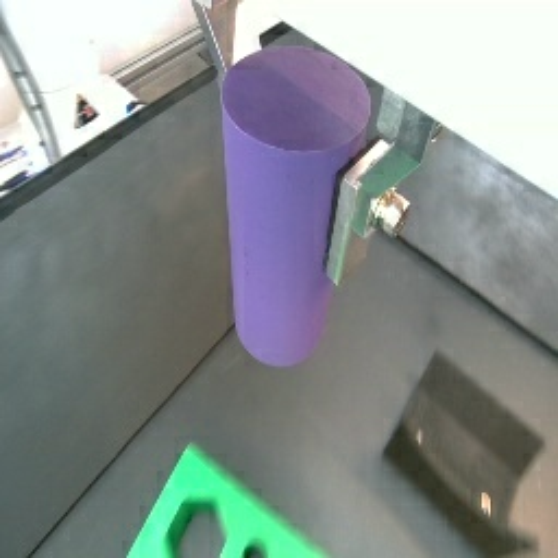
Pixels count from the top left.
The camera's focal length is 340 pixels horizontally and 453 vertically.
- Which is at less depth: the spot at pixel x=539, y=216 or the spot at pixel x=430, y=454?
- The spot at pixel x=430, y=454.
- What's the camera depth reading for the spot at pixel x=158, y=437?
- ~38.0 centimeters.
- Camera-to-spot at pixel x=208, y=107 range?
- ~41.7 centimeters.
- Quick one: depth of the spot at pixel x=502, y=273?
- ~44.6 centimeters.
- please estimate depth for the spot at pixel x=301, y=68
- ~13.7 centimeters.
